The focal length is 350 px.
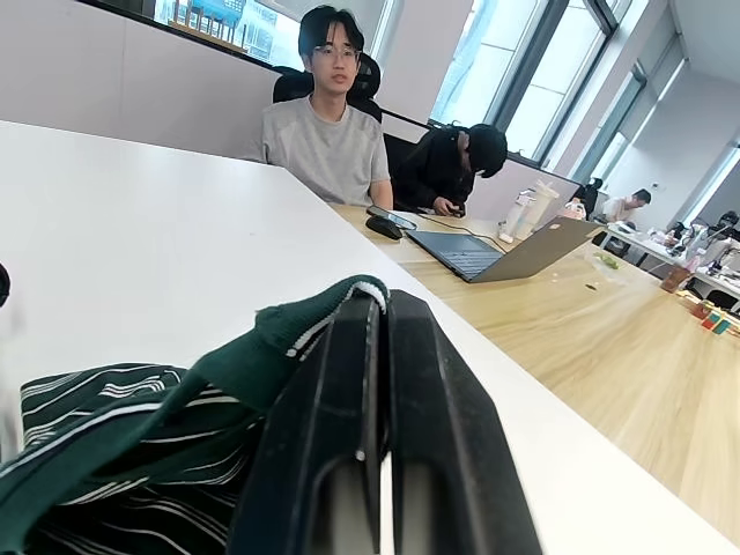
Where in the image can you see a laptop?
(533, 254)

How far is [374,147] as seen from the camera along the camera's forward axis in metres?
1.147

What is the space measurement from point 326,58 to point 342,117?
15.8 cm

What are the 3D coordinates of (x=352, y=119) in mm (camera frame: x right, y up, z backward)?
(-68, 555, -1107)

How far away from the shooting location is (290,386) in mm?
65

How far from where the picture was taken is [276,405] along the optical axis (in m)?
0.064

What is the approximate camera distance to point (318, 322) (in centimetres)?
8.9

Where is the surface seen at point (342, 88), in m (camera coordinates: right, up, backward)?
(-0.093, 0.623, -1.057)

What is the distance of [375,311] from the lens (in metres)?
0.081

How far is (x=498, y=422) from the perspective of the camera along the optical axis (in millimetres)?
61

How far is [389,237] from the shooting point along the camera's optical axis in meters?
0.905

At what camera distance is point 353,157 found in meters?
1.121

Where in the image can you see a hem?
(334, 303)
